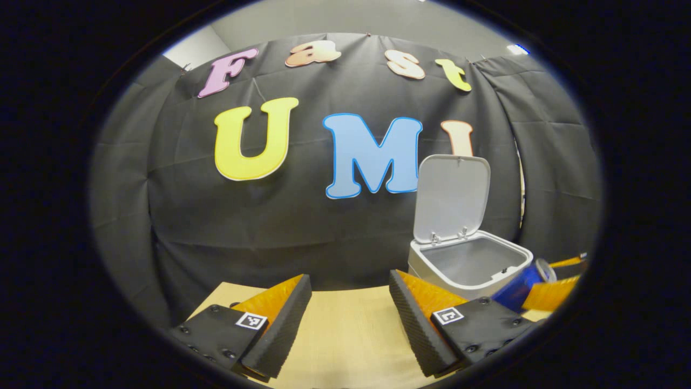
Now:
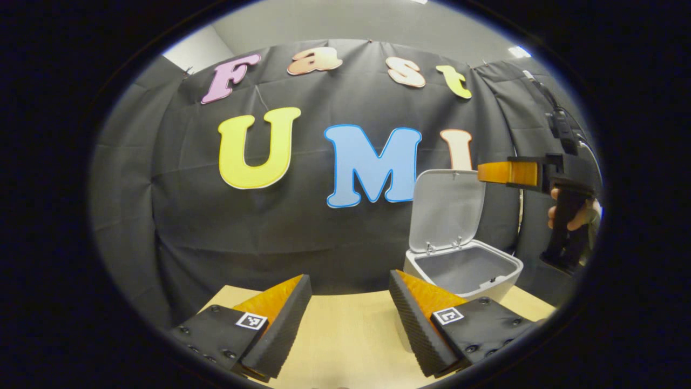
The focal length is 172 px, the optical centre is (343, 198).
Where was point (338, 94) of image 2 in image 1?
[336, 85]
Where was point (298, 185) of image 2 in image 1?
[296, 175]
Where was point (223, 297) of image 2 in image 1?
[220, 295]
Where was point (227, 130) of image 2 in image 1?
[223, 122]
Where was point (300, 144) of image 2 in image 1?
[298, 134]
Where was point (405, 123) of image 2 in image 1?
[406, 113]
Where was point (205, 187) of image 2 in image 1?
[201, 180]
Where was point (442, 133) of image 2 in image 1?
[443, 124]
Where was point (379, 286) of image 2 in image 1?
[381, 280]
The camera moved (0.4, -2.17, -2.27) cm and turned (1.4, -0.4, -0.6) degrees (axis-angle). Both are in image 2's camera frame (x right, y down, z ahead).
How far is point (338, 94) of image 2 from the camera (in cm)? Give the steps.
Same point in image 1: (336, 85)
Lens distortion: too large to triangulate
Estimated depth ≈ 59.8 cm
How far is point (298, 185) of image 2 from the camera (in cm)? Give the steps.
Same point in image 1: (296, 175)
Lens distortion: small
Without the rotation = (296, 175) rotated by (-1.4, 0.4, 0.6) degrees = (298, 179)
Shift in y = 179 - 185 = -6 px, too small to triangulate
Estimated depth ≈ 59.9 cm
